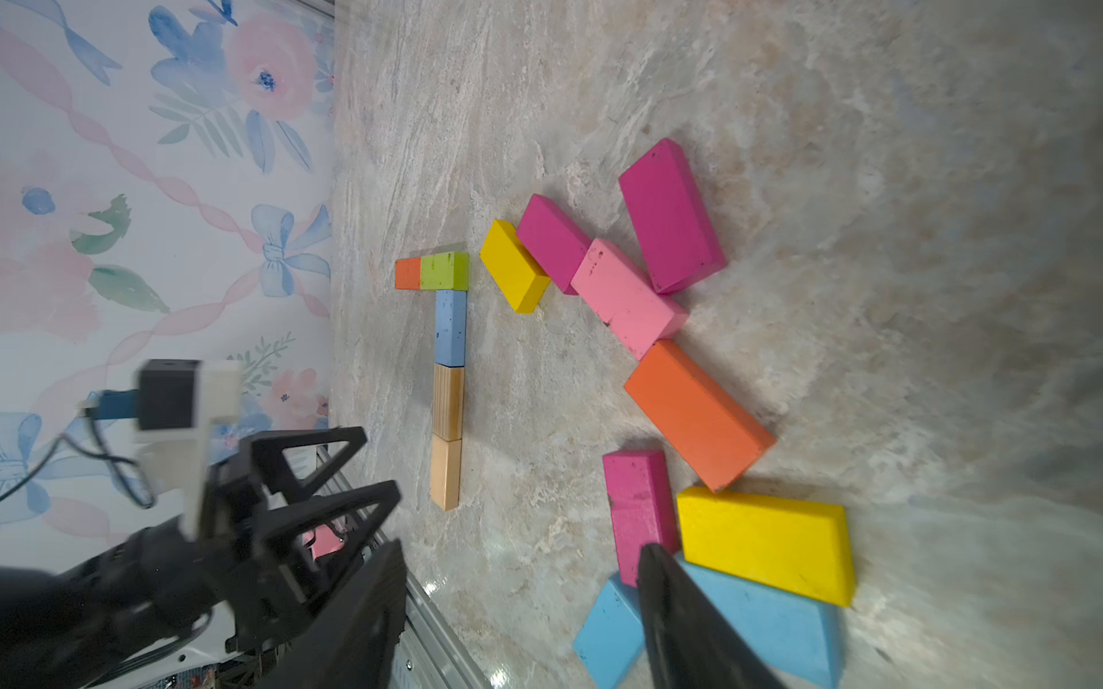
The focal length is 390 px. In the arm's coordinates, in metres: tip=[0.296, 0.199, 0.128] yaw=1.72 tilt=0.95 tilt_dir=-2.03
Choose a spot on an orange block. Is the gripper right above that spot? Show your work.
Orange block: at (710, 429)
Spot straight below the gripper: (712, 478)
Offset right in the picture ≈ -0.001 m
Offset up in the picture ≈ 0.019 m
Picture right, in the arm's axes = (cos(yaw), sin(yaw)) = (cos(1.72), sin(1.72)) = (-0.149, 0.989)
Picture up, in the arm's axes = (-sin(yaw), cos(yaw)) = (-0.989, -0.149)
Move = offset right × picture right + offset up × picture up = -0.001 × (-0.149, 0.989) + 0.019 × (-0.989, -0.149) = (-0.019, -0.004) m
Target = tip + move = (0.296, 0.199) + (-0.019, -0.004) = (0.277, 0.195) m
Distance to move = √((-0.019)² + (-0.004)²) = 0.019 m
Lined up (within 0.02 m)? 0.019 < 0.02, so yes
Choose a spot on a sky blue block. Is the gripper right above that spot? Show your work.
Sky blue block: at (610, 637)
Spot straight below the gripper: (712, 478)
Offset right in the picture ≈ -0.054 m
Offset up in the picture ≈ -0.091 m
Picture right, in the arm's axes = (cos(yaw), sin(yaw)) = (cos(1.72), sin(1.72)) = (-0.149, 0.989)
Picture up, in the arm's axes = (-sin(yaw), cos(yaw)) = (-0.989, -0.149)
Move = offset right × picture right + offset up × picture up = -0.054 × (-0.149, 0.989) + (-0.091) × (-0.989, -0.149) = (0.098, -0.040) m
Target = tip + move = (0.296, 0.199) + (0.098, -0.040) = (0.394, 0.159) m
Distance to move = √(0.098² + (-0.040)²) = 0.106 m
Lined up (within 0.02 m)? 0.106 ≥ 0.02, so no
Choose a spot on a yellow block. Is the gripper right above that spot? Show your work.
Yellow block: at (775, 541)
Spot straight below the gripper: (712, 478)
Offset right in the picture ≈ 0.023 m
Offset up in the picture ≈ -0.018 m
Picture right, in the arm's axes = (cos(yaw), sin(yaw)) = (cos(1.72), sin(1.72)) = (-0.149, 0.989)
Picture up, in the arm's axes = (-sin(yaw), cos(yaw)) = (-0.989, -0.149)
Move = offset right × picture right + offset up × picture up = 0.023 × (-0.149, 0.989) + (-0.018) × (-0.989, -0.149) = (0.014, 0.025) m
Target = tip + move = (0.296, 0.199) + (0.014, 0.025) = (0.310, 0.224) m
Distance to move = √(0.014² + 0.025²) = 0.029 m
Lined up (within 0.02 m)? 0.029 ≥ 0.02, so no
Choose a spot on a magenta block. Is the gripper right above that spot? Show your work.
Magenta block: at (683, 256)
Spot straight below the gripper: (712, 478)
Offset right in the picture ≈ -0.011 m
Offset up in the picture ≈ 0.089 m
Picture right, in the arm's axes = (cos(yaw), sin(yaw)) = (cos(1.72), sin(1.72)) = (-0.149, 0.989)
Picture up, in the arm's axes = (-sin(yaw), cos(yaw)) = (-0.989, -0.149)
Move = offset right × picture right + offset up × picture up = -0.011 × (-0.149, 0.989) + 0.089 × (-0.989, -0.149) = (-0.086, -0.024) m
Target = tip + move = (0.296, 0.199) + (-0.086, -0.024) = (0.210, 0.175) m
Distance to move = √((-0.086)² + (-0.024)²) = 0.089 m
Lined up (within 0.02 m)? 0.089 ≥ 0.02, so no
